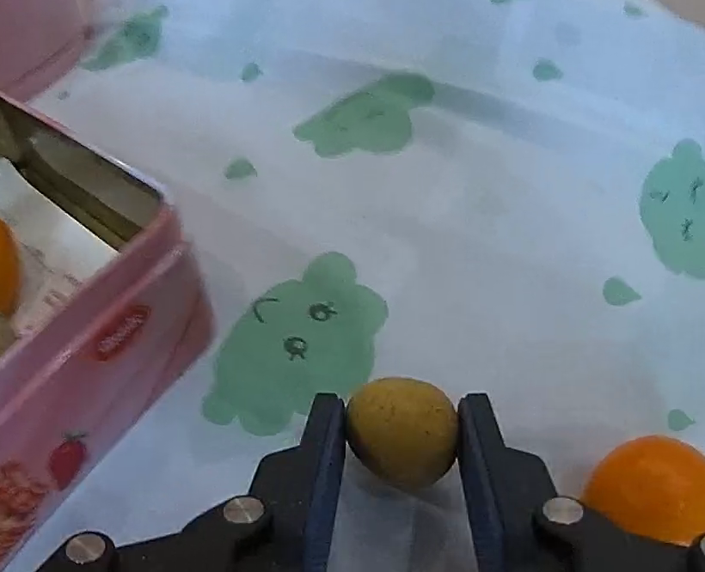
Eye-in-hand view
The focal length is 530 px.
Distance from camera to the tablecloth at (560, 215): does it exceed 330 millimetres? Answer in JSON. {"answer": false}
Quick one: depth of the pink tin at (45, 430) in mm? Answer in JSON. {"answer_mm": 106}
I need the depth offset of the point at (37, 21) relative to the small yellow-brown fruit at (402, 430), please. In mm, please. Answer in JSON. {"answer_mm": 137}
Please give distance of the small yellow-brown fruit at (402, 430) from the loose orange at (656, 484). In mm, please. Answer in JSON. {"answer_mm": 58}
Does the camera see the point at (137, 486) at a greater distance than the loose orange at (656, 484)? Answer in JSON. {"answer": true}
